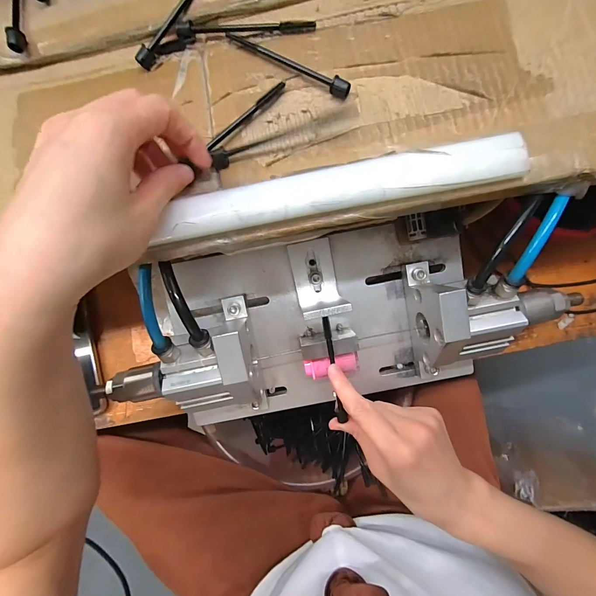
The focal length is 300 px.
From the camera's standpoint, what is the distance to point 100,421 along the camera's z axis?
31.2 cm

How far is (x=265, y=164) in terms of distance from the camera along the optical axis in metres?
0.205

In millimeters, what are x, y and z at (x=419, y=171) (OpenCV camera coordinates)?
(74, -76, 183)

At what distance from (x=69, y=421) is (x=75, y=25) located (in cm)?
28.3

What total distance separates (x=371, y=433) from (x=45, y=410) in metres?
0.203

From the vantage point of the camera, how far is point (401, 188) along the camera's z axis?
18.5 cm

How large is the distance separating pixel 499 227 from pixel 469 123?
0.160m

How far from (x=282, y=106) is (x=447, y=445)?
0.897 ft

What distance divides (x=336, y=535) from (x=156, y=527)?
21.8cm

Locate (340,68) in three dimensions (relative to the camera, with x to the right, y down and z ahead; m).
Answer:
(0.030, -0.161, 0.213)

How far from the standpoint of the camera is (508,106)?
0.651 feet

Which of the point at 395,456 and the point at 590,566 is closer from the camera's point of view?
the point at 395,456

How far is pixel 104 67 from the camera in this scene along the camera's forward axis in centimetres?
22.9

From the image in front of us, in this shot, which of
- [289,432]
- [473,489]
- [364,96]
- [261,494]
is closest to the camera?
[364,96]

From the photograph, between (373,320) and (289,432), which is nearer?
(373,320)

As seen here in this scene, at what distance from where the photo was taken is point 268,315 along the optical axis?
284mm

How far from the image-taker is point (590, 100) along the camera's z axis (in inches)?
7.71

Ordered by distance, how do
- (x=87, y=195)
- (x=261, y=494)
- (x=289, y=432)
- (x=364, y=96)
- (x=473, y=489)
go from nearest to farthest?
(x=87, y=195) → (x=364, y=96) → (x=473, y=489) → (x=261, y=494) → (x=289, y=432)

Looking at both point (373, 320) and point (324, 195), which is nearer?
point (324, 195)

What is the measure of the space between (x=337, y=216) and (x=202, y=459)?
0.371 m

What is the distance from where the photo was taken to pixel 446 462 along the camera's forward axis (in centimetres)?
21.8

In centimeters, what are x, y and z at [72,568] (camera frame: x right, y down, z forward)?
(-16.4, 19.7, 22.1)

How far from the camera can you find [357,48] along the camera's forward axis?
0.212 m
